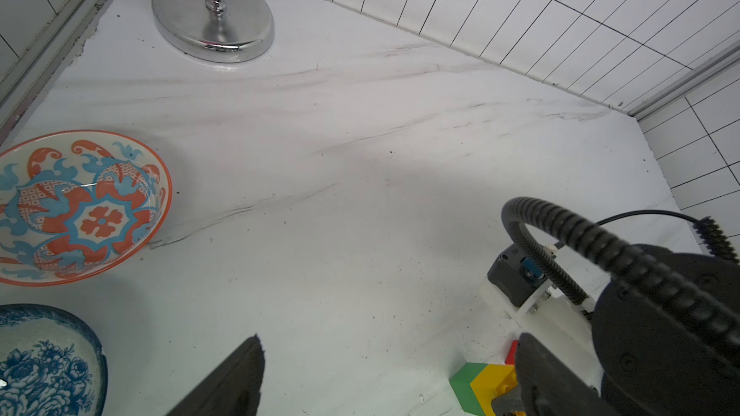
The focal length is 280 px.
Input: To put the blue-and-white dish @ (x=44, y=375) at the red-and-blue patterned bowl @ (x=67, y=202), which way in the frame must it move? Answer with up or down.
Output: Up
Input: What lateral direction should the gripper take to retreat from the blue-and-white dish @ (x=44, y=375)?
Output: Right
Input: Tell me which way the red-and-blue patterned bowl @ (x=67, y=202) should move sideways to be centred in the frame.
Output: Right
